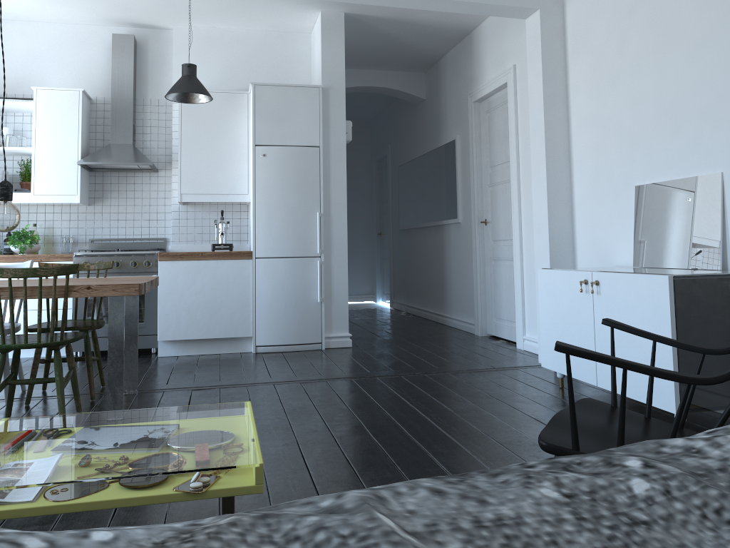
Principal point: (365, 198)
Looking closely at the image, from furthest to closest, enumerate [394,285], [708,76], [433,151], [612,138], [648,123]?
[394,285] → [433,151] → [612,138] → [648,123] → [708,76]

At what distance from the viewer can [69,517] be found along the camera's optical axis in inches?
82.1

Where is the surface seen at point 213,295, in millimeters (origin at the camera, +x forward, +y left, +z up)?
(5370, 1296, -826)

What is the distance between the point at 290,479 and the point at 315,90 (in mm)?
3901

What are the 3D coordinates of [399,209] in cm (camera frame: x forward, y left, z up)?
(902, -50, -15)

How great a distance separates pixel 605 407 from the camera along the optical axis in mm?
1893

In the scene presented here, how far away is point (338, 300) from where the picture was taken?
5.68 meters

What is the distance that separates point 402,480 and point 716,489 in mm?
2383

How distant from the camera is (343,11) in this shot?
232 inches

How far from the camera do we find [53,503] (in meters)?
1.31

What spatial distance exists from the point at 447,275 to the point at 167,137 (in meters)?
3.40

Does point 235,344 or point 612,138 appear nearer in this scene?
point 612,138

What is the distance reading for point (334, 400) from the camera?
3.66 meters

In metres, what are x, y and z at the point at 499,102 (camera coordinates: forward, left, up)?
(5.97, -1.28, 0.92)

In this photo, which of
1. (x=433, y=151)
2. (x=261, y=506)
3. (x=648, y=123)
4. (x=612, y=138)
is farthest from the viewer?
(x=433, y=151)

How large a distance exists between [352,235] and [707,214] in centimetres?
765

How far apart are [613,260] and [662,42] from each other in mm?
1408

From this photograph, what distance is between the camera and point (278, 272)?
548 cm

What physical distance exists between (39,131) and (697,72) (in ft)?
17.0

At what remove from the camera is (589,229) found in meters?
4.41

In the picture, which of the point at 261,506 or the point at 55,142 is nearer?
the point at 261,506

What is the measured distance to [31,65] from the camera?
5.98 meters
